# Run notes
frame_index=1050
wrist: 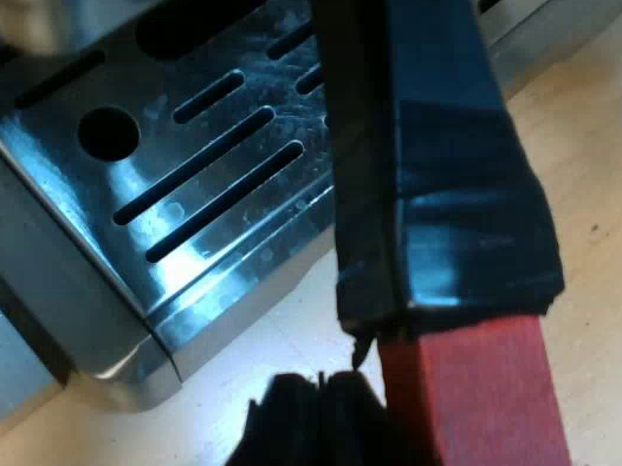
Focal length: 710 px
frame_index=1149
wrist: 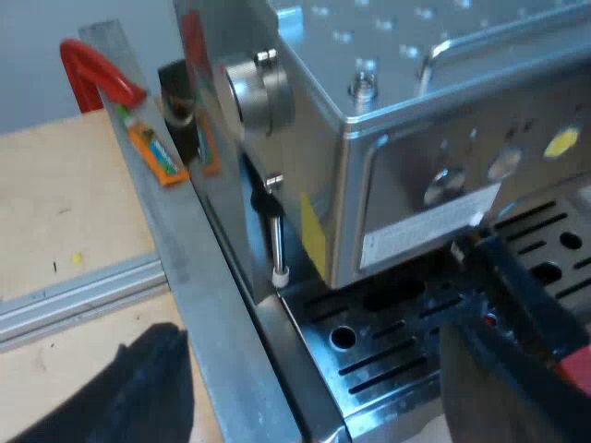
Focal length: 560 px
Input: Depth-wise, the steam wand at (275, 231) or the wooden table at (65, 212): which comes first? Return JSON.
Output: {"result": "steam wand"}
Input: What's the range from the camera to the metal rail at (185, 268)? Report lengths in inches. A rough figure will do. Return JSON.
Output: {"result_in": 19}
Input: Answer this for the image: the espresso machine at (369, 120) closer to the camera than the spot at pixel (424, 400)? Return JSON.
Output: {"result": true}
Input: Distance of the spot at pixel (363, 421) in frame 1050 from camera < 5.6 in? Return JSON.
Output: {"result": true}
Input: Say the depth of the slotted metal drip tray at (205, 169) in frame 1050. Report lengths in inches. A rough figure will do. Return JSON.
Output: {"result_in": 9}
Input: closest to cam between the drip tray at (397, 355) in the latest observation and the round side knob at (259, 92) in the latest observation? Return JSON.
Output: {"result": "round side knob"}
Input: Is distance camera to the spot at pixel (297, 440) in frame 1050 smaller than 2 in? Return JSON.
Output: {"result": false}
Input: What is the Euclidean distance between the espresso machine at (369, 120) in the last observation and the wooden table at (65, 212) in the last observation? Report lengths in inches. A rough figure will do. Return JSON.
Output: {"result_in": 19}
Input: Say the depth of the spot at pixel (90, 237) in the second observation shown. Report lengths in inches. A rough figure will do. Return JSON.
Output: {"result_in": 22}
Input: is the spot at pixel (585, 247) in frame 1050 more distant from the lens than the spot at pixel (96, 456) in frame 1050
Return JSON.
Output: {"result": true}
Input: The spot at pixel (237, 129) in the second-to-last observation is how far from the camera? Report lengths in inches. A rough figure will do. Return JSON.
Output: {"result_in": 10}
